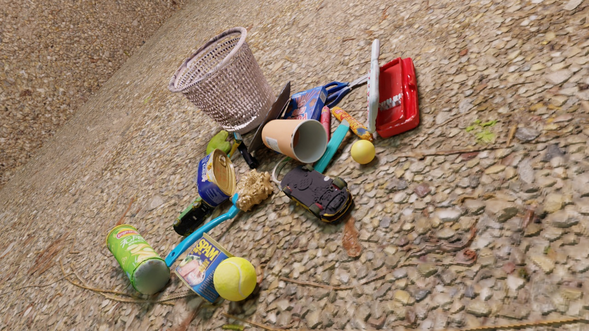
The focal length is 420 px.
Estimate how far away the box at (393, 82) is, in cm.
75.5
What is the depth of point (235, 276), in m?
0.61
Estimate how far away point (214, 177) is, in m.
0.87
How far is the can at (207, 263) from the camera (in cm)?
70.8
